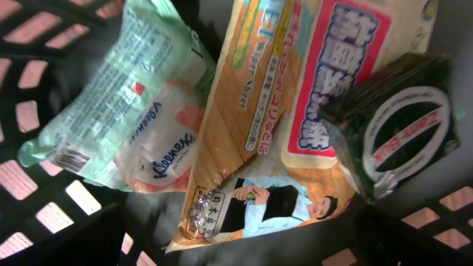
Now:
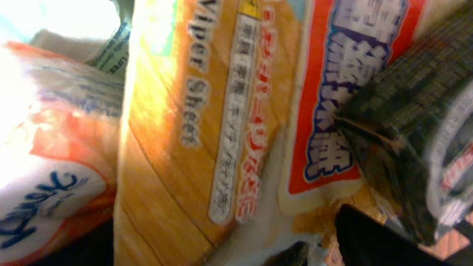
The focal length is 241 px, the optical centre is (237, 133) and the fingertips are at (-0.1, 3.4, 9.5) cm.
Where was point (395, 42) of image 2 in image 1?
[358, 74]
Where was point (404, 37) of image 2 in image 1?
[364, 71]
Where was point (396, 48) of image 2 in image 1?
[359, 77]
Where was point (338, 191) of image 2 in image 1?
[320, 162]
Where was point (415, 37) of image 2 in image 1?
[372, 72]
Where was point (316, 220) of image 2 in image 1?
[304, 176]
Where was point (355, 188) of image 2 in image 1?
[332, 164]
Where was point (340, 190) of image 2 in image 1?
[322, 162]
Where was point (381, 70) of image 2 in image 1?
[349, 89]
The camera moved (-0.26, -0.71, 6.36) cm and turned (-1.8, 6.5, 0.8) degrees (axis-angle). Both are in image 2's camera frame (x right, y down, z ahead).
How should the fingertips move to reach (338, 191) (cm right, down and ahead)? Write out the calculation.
Same point in image 1: (320, 162)
Lens distortion: small
Without the rotation = (320, 162) rotated by (1.8, -6.5, -0.8) degrees = (291, 153)
Disparity in x = 291 - 338 = -47 px
Pixels from centre = 291 - 237 = 54 px
Depth = (focal length · move right - pixels from centre · move ahead) / disparity = (241 · (-0.26) - 54 · 6.36) / (-47) = (-62.66 - 343.44) / (-47) = -406.1 / (-47) = 8.6 cm
Right of the camera = (x - centre x) · depth / focal length = (338 - 237) · 8.6 / 241 = 3.6 cm
Down from the camera = (y - centre y) · depth / focal length = (191 - 133) · 8.6 / 241 = 2.1 cm
Offset = (right, down, depth) - fingertips = (3.6, 2.1, 8.6) - (-0.1, 3.4, 9.5) = (3.7, -1.3, -0.9) cm
Between the fingers? maybe
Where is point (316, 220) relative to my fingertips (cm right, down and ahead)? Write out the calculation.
Same point in image 1: (304, 176)
Lens distortion: small
Without the rotation = (304, 176) rotated by (1.8, -6.5, -0.8) degrees = (276, 167)
Disparity in y = 167 - 220 = -53 px
Pixels from centre = 167 - 133 = 34 px
Depth = (focal length · move down - pixels from centre · move ahead) / disparity = (241 · (-0.71) - 34 · 6.36) / (-53) = (-171.11 - 216.24) / (-53) = -387.35 / (-53) = 7.3 cm
Right of the camera = (x - centre x) · depth / focal length = (316 - 237) · 7.3 / 241 = 2.4 cm
Down from the camera = (y - centre y) · depth / focal length = (220 - 133) · 7.3 / 241 = 2.6 cm
Offset = (right, down, depth) - fingertips = (2.4, 2.6, 7.3) - (-0.1, 3.4, 9.5) = (2.5, -0.8, -2.2) cm
Between the fingers? maybe
